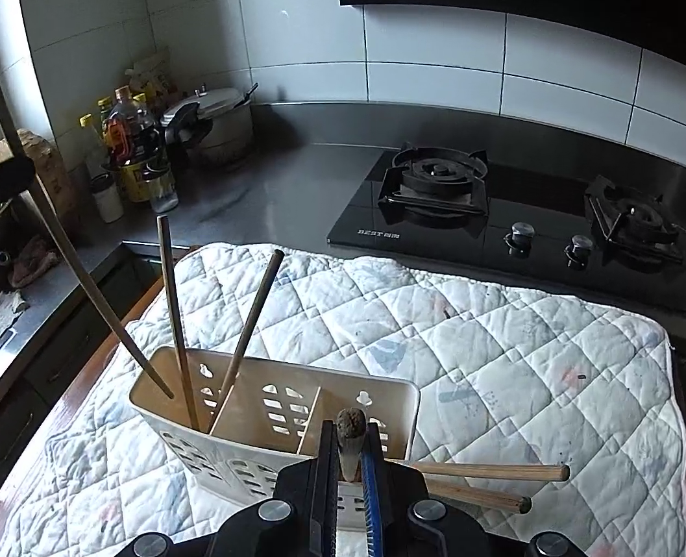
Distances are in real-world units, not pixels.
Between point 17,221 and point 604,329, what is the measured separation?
46.91 inches

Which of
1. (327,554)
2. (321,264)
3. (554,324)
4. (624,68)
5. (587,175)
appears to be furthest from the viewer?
(587,175)

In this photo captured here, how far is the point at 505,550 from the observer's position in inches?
2.38

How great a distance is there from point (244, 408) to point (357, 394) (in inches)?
3.77

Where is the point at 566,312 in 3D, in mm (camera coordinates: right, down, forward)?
(298, 37, 473)

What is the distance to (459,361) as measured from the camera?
0.43 metres

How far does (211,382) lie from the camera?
29.5 cm

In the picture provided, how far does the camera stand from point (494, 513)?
0.29m

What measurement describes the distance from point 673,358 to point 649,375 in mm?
83

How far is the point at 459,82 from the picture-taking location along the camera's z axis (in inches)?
33.73

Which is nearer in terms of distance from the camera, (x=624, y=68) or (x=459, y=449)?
(x=459, y=449)

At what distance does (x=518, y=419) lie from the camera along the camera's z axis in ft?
1.20

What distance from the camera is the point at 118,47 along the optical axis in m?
0.87

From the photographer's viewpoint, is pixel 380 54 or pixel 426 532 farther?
pixel 380 54

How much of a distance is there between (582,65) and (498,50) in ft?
0.66

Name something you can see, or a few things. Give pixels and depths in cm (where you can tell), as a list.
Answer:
- black gas hob (527,217)
- quilted cloth (508,360): 42.4 cm
- caddy (281,412): 29.7 cm
- chopstick (350,432)
- pot (220,129): 91.6 cm

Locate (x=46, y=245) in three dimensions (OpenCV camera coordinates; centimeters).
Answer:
(-69.8, -10.6, 75.6)

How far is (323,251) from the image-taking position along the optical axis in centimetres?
65.0
